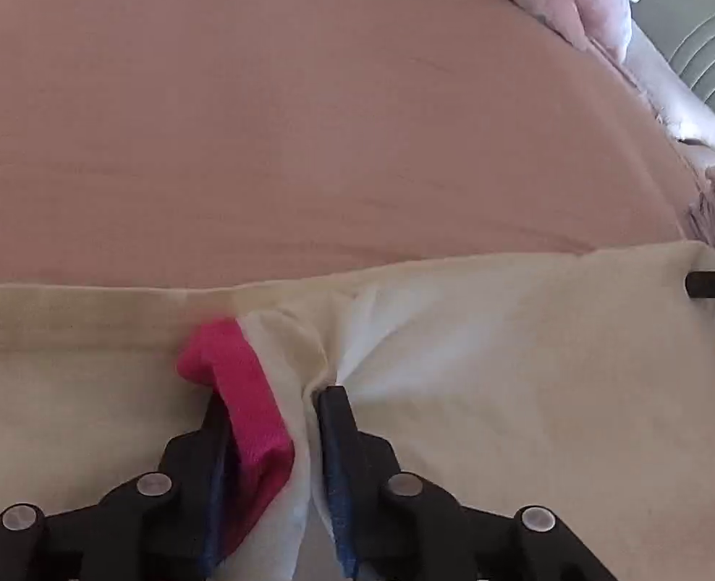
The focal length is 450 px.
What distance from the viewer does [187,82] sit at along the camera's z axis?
5.29 inches

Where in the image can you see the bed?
(210, 117)

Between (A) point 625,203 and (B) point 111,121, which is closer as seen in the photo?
(B) point 111,121

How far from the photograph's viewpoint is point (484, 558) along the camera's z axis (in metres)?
0.07

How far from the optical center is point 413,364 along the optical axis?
0.13 m

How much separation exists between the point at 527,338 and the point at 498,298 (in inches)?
0.80

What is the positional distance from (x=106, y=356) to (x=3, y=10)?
0.521 ft

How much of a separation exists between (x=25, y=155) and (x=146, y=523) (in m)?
0.10

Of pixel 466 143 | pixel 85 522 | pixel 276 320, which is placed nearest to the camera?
pixel 85 522

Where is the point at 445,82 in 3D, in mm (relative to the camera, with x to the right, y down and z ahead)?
(51, -110, 219)

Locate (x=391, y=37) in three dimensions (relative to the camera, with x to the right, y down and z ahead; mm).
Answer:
(24, -140, 222)

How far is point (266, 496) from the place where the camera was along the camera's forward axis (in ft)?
0.29

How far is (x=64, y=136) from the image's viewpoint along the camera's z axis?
103 millimetres

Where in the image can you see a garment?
(499, 370)

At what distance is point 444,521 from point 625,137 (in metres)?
0.44

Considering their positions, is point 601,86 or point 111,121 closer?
point 111,121

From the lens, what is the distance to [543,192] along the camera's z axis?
205 millimetres

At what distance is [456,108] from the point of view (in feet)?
0.68

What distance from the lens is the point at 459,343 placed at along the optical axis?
0.455ft
